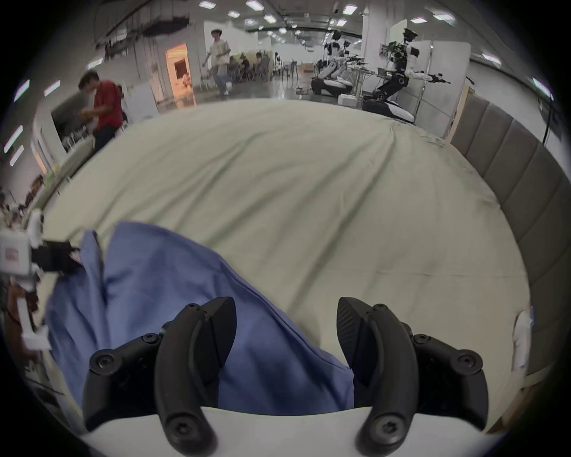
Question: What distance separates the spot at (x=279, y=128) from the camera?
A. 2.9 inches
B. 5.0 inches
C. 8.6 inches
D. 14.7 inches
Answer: D. 14.7 inches

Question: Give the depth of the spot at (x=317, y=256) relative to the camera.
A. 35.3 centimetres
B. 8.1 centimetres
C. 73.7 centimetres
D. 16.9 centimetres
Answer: D. 16.9 centimetres

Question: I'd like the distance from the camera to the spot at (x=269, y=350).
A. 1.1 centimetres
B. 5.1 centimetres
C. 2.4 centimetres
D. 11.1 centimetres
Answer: D. 11.1 centimetres

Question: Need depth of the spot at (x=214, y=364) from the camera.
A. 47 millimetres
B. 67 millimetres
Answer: B. 67 millimetres

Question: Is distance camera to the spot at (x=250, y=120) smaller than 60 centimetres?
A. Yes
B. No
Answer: A. Yes

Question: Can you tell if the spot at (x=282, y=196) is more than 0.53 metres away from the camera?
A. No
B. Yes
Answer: A. No

